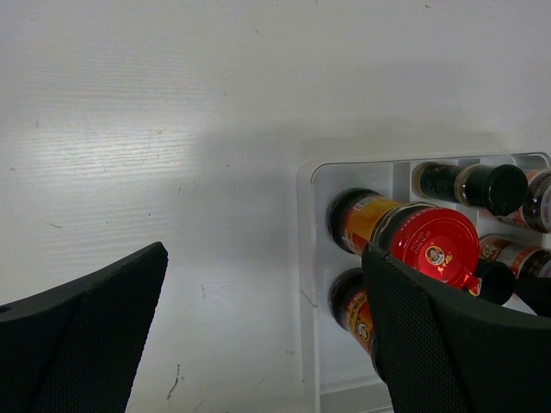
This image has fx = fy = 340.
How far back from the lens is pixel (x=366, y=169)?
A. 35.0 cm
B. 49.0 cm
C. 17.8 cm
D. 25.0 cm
A.
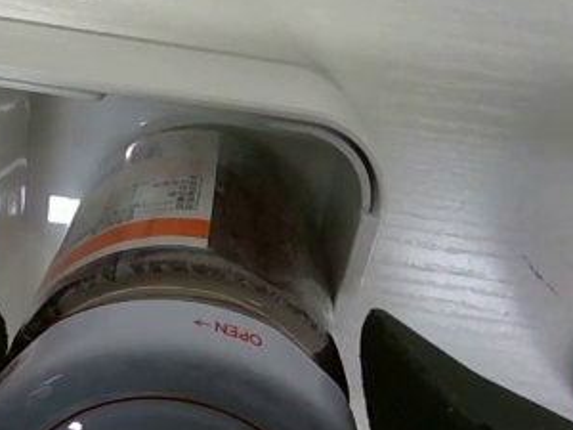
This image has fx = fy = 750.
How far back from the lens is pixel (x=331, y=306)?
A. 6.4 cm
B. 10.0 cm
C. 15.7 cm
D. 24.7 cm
C.
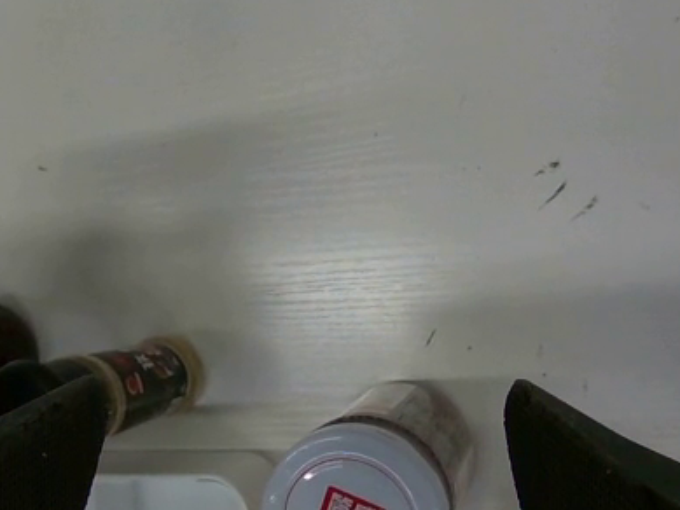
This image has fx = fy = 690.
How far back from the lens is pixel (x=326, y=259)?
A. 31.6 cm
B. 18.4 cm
A.
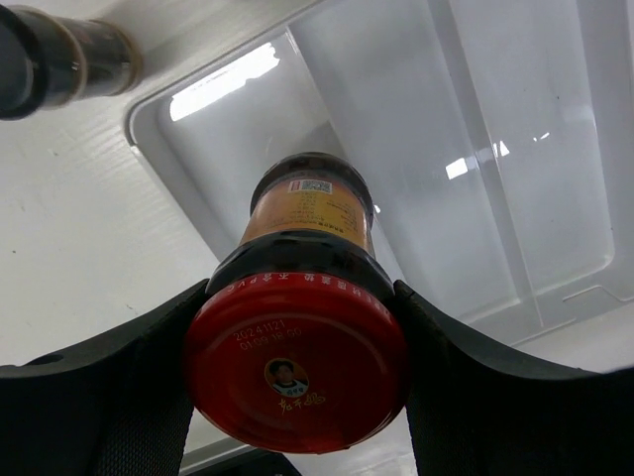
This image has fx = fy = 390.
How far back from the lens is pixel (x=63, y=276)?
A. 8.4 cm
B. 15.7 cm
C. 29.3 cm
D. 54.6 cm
C.
